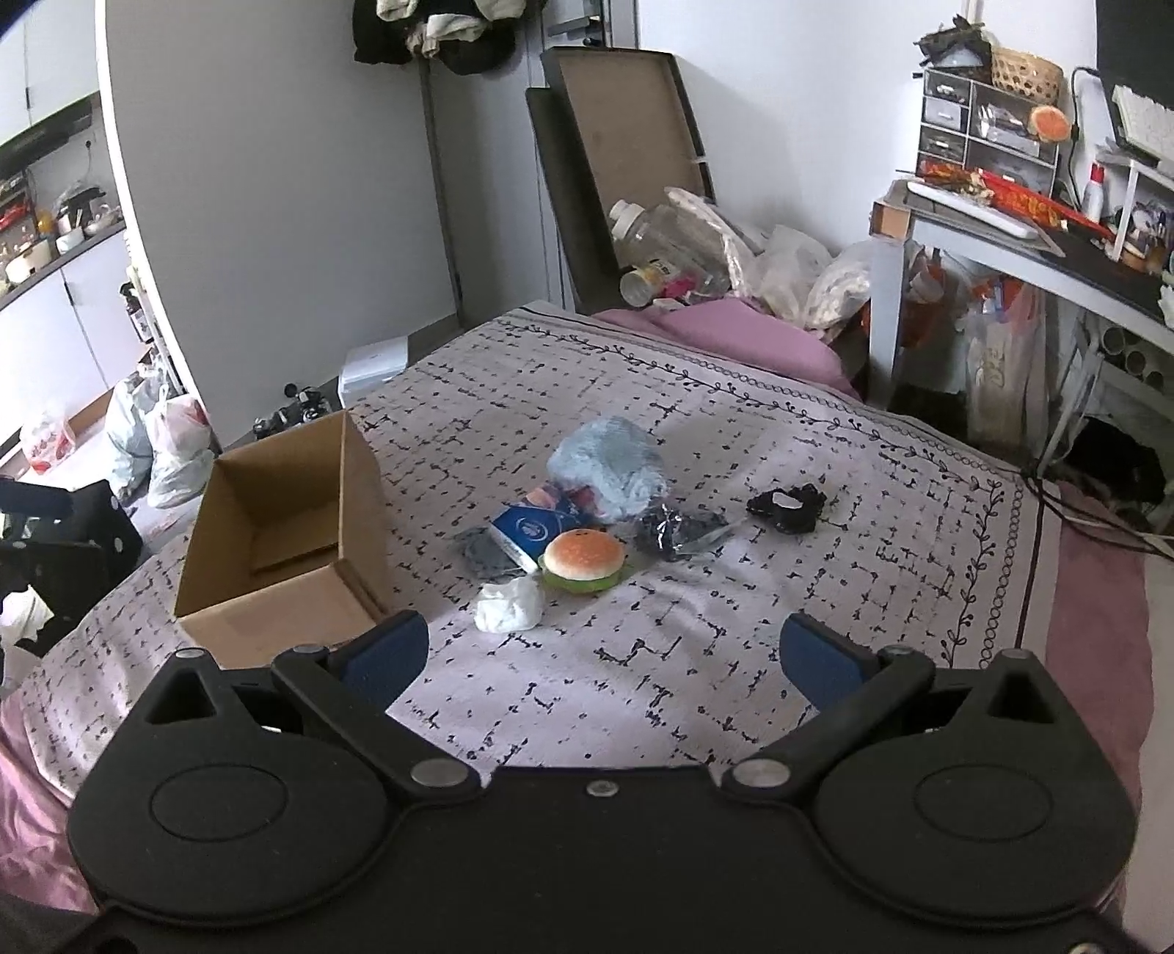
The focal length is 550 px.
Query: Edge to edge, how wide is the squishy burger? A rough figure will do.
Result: Around 6 cm
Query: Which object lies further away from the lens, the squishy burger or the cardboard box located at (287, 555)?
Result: The cardboard box
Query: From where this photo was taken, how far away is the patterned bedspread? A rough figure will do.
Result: Around 40 cm
